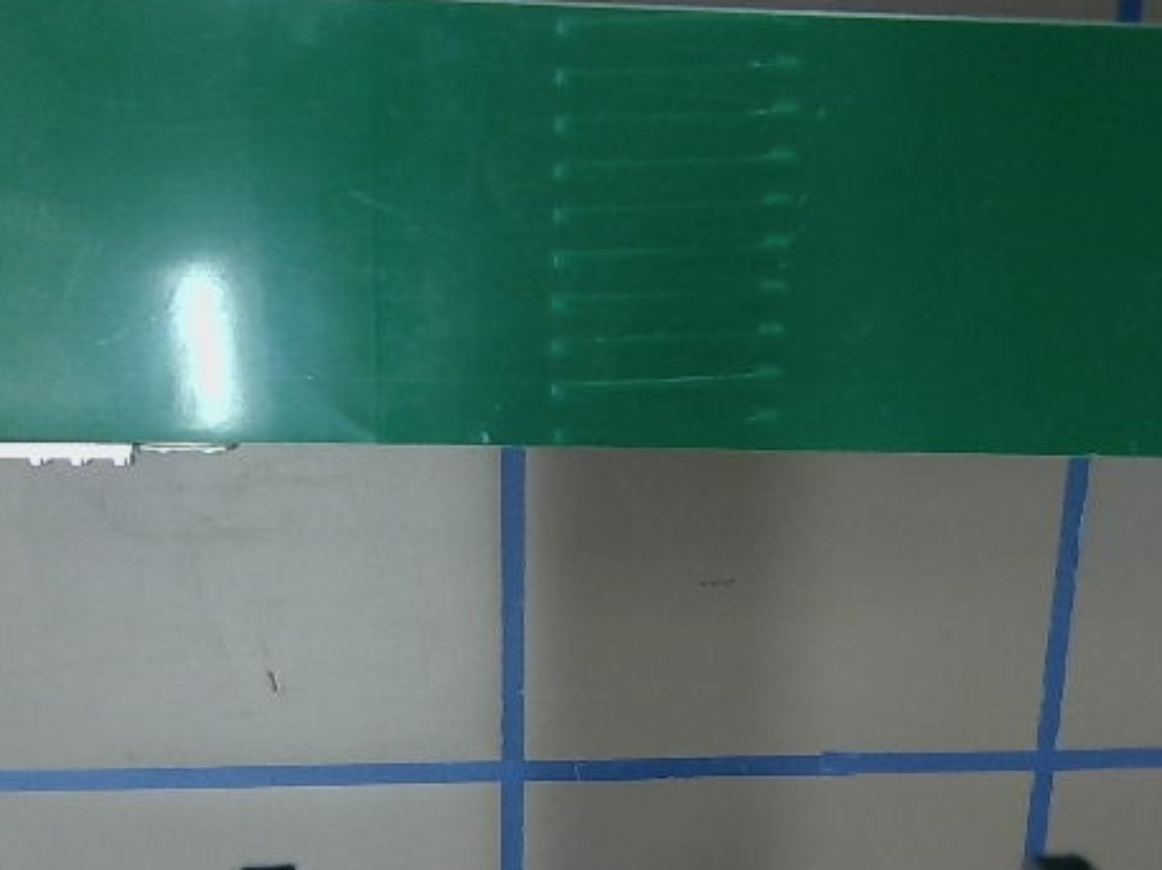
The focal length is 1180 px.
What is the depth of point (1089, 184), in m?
0.413
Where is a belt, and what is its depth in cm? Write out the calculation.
Pixel: (603, 220)
Endpoints: (609, 447), (615, 10)
Span in pixels = √((615 − 609)² + (447 − 10)²) = 437 px
Real span ≈ 14.8 cm
Distance = focal length × real span ÷ span in pixels = 1180 × 14.8 ÷ 437 = 40.0 cm
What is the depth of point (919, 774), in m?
0.532
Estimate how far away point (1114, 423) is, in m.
0.431
